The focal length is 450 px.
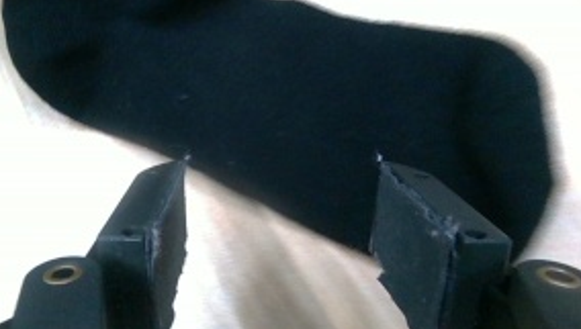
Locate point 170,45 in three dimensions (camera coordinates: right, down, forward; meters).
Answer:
(-0.045, -0.044, 0.163)

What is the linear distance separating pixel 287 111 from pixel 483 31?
7.8cm

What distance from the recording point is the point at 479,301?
74 millimetres

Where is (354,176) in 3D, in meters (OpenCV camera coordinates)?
(0.017, 0.003, 0.125)

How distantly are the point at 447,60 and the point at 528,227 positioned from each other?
56 mm

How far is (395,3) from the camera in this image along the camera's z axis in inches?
6.86

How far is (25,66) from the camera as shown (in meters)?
0.15

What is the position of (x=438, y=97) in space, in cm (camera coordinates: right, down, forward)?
(4.3, -2.0, 13.8)

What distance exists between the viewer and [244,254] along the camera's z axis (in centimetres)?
13.4

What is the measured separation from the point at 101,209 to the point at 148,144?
0.03 meters

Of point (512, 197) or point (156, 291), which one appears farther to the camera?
point (512, 197)

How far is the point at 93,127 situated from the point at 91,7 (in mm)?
46

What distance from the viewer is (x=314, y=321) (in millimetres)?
125

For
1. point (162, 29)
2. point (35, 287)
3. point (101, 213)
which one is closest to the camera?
point (35, 287)

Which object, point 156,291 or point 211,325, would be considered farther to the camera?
point 211,325

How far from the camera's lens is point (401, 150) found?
128 mm

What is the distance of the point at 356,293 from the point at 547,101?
87mm

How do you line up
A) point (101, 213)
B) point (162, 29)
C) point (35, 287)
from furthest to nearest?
point (162, 29) → point (101, 213) → point (35, 287)

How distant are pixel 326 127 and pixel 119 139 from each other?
73mm

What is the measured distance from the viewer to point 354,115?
0.14 metres

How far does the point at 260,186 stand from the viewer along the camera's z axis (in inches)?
5.03

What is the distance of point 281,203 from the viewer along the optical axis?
125 mm

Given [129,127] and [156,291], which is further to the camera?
[129,127]
